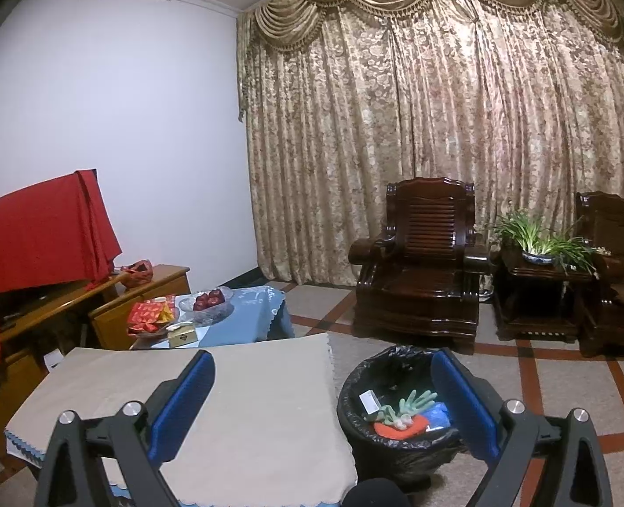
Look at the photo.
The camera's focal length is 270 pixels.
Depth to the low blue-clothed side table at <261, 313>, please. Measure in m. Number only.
1.201
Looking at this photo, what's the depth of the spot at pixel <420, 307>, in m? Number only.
1.449
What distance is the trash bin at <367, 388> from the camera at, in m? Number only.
0.645
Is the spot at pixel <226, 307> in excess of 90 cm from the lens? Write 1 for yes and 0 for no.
1
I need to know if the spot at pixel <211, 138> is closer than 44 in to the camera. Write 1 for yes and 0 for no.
0
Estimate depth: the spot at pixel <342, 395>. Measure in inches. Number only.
22.7
